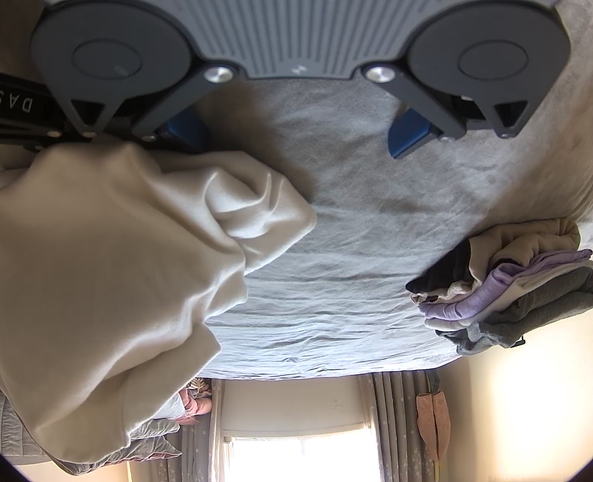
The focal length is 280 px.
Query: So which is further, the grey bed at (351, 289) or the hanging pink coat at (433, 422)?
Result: hanging pink coat
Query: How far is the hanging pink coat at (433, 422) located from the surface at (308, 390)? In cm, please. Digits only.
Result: 119
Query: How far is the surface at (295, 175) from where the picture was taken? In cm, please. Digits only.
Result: 17
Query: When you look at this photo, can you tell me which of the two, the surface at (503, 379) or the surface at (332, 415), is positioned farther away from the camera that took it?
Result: surface at (332, 415)
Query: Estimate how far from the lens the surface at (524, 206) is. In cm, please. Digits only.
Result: 20
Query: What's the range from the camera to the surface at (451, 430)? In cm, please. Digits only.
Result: 175
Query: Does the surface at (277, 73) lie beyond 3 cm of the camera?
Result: yes
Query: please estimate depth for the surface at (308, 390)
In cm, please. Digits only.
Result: 210
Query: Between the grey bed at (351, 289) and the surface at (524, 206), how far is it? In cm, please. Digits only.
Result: 21
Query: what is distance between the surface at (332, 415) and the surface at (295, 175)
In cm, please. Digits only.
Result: 251
